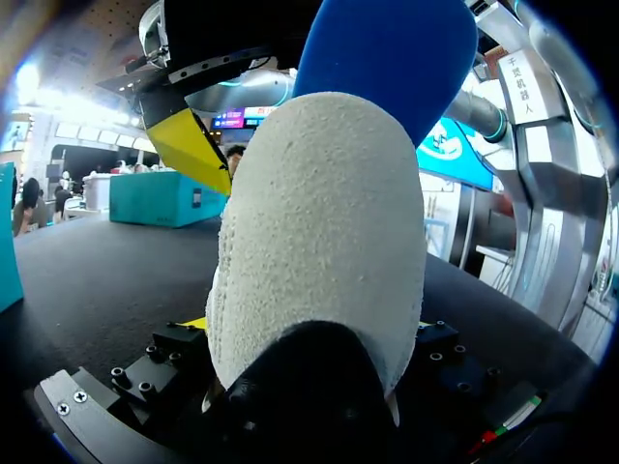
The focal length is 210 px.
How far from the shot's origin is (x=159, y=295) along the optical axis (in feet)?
0.504

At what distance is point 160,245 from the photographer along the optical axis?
0.293 meters

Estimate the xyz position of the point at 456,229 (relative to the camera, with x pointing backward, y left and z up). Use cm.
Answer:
(-163.3, -145.9, 7.2)

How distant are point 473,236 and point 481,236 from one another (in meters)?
0.109

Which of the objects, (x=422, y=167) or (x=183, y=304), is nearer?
(x=183, y=304)

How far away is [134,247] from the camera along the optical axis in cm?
25.3

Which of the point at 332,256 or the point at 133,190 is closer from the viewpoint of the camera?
the point at 332,256

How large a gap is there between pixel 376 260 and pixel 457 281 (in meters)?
0.335

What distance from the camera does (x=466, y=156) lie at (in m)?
1.292

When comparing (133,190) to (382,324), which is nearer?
(382,324)

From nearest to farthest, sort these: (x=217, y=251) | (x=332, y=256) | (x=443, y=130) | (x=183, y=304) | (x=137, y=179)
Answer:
(x=332, y=256) < (x=183, y=304) < (x=217, y=251) < (x=137, y=179) < (x=443, y=130)

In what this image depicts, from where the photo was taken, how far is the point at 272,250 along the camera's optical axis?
4.9 centimetres

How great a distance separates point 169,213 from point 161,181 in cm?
8.4

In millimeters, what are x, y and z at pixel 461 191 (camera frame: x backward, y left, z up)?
(-1547, -1500, 439)

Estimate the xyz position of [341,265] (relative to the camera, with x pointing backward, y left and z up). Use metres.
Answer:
(-0.047, -0.008, -0.007)

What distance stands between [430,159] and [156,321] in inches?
71.02

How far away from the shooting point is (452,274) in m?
0.313

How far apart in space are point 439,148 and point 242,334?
6.104 ft

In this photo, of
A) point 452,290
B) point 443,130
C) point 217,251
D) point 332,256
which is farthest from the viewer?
point 443,130

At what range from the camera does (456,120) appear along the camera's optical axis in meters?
0.370

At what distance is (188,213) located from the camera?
1.551 ft

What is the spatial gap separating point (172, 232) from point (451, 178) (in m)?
1.898

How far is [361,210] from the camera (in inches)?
1.92
